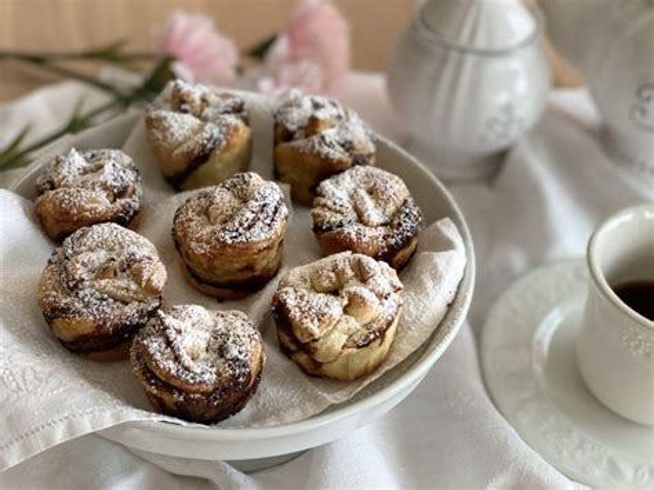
how long is the pink flower located at <199, 50> actually, not in the image
Report lengths in millimeters. Digits only.

62

the cinnamon roll pastry located at <101, 290> or the pink flower located at <199, 50> nearer to camera

cinnamon roll pastry

What's the actual width across the cinnamon roll pastry located at <101, 290>? Report lengths in millimeters. Digits only.

67

The sugar-dusted pastry top located at <338, 302> less wide than 30 mm? (Y/N)

N

How distant is the pink flower located at <199, 50> from the sugar-dusted pastry top located at <338, 302>? Report lengths in millimeters. Digits only.

355

